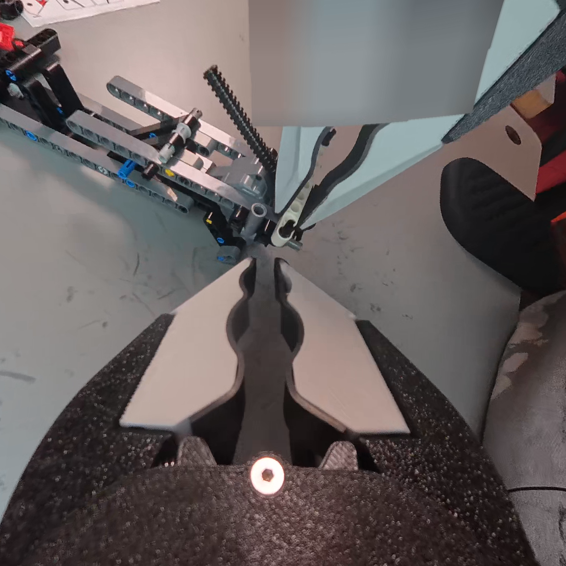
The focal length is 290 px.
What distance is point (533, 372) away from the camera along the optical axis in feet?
0.79

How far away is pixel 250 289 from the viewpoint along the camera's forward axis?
5.02 inches

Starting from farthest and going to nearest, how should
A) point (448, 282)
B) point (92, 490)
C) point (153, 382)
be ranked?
1. point (448, 282)
2. point (153, 382)
3. point (92, 490)

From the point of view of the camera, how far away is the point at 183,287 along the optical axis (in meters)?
0.17

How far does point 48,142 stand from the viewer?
0.15 metres

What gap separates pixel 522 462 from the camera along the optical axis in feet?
0.65

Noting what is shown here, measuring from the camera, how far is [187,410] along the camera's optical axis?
0.06 metres

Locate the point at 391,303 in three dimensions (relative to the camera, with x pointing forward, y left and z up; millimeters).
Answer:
(241, -88, -18)

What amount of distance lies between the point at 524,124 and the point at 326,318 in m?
0.63

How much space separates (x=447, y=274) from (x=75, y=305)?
30.3cm

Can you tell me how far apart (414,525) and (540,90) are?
0.69 m

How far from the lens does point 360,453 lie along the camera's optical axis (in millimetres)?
61

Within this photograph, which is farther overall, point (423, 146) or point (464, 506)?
point (423, 146)

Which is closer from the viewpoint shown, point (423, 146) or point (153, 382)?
point (153, 382)

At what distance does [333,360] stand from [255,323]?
0.11m

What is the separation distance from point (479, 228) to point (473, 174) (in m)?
0.07

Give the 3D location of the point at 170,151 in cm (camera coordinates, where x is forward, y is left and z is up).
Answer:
(13.6, 5.5, 6.3)

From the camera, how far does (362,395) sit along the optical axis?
0.07 m

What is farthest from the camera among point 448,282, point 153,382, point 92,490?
point 448,282

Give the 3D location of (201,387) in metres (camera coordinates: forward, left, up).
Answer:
(0.070, 0.021, -0.027)

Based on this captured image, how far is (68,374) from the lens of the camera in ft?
0.42

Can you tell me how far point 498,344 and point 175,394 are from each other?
0.32m

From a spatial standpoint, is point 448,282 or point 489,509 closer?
point 489,509
